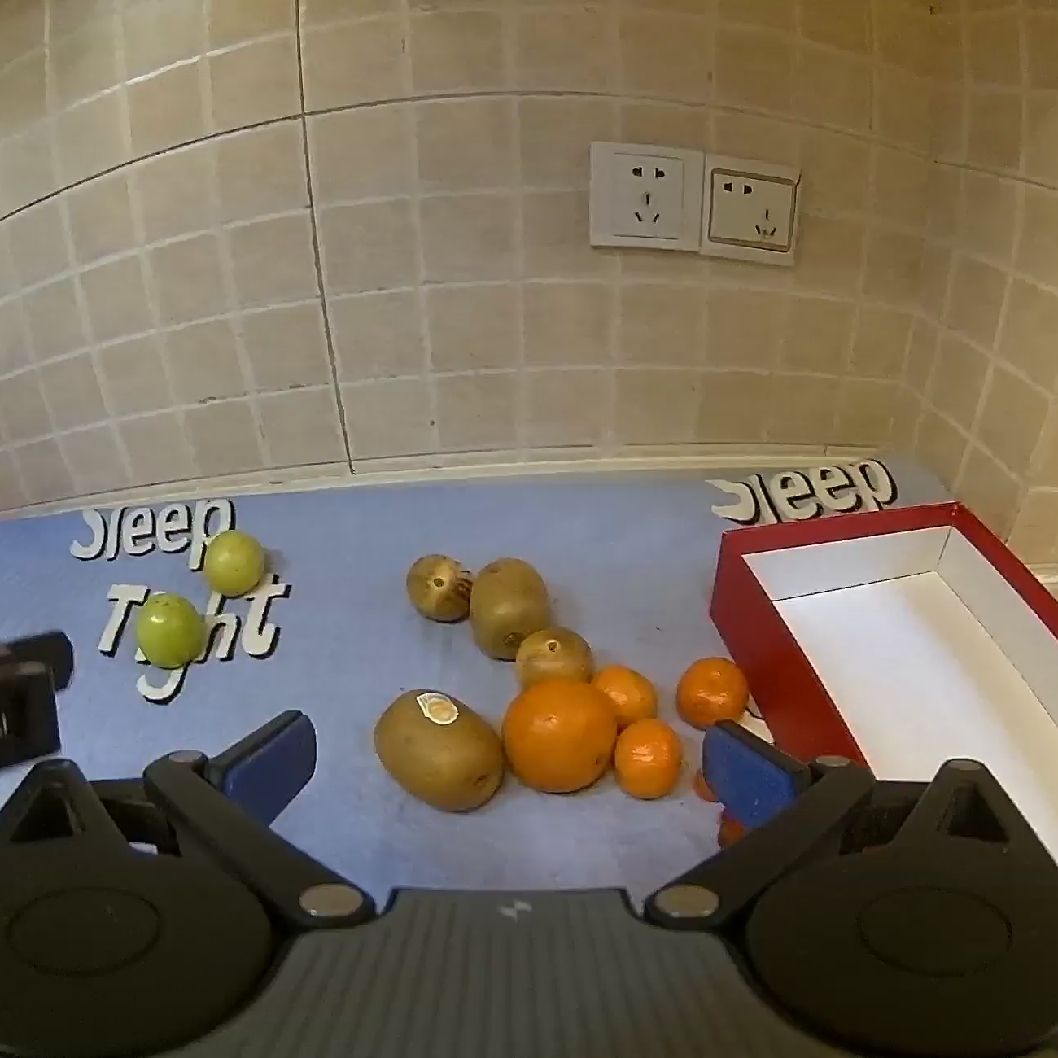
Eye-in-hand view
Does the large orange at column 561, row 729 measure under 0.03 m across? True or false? False.
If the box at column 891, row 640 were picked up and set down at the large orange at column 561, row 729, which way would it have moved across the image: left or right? Left.
